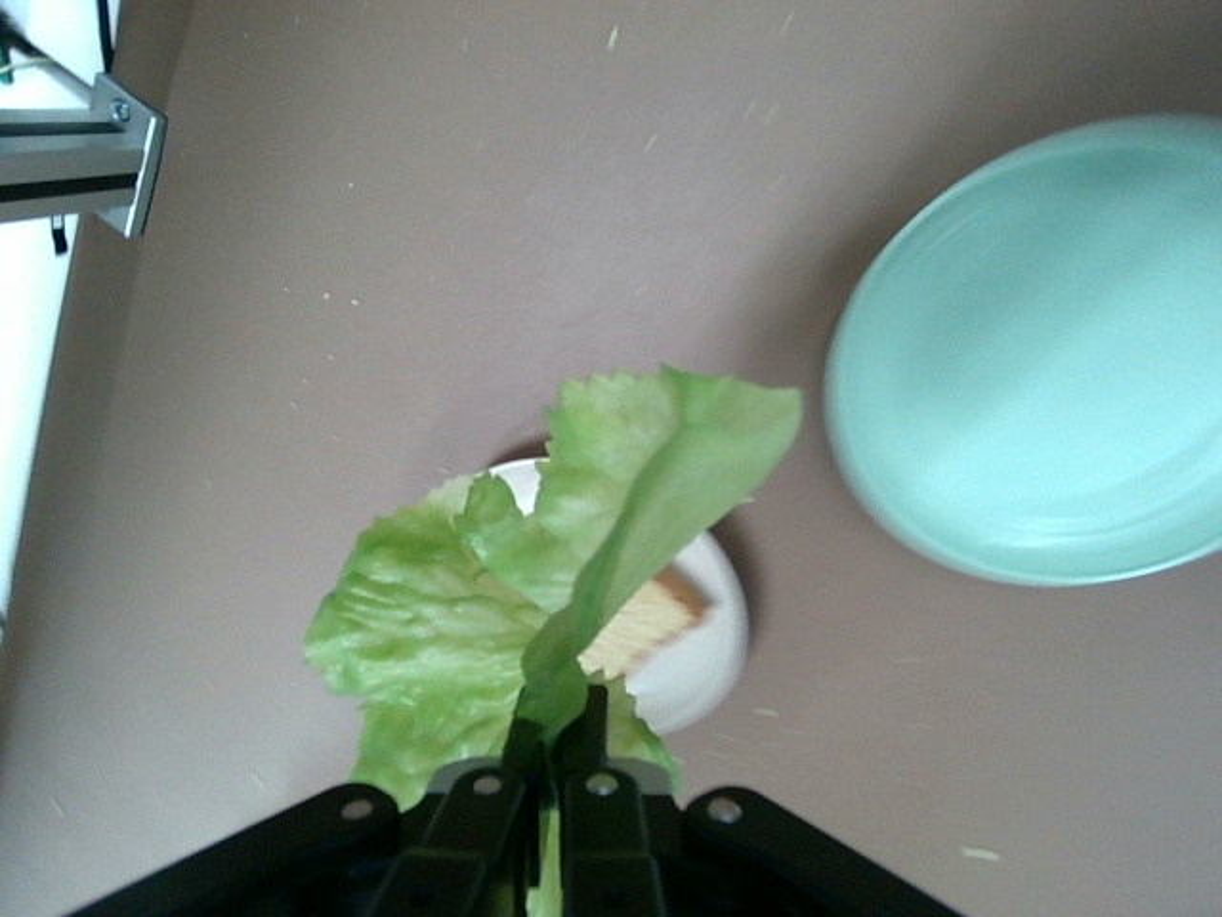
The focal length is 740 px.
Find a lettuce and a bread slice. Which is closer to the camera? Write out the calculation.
Lettuce: pixel (461, 616), depth ≈ 17.0 cm
Bread slice: pixel (669, 606), depth ≈ 42.8 cm
Depths: 17.0 < 42.8
Closer: lettuce
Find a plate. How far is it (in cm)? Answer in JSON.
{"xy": [1024, 396], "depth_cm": 33.7}
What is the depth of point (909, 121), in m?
0.310
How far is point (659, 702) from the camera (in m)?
0.464
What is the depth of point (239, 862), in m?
0.098
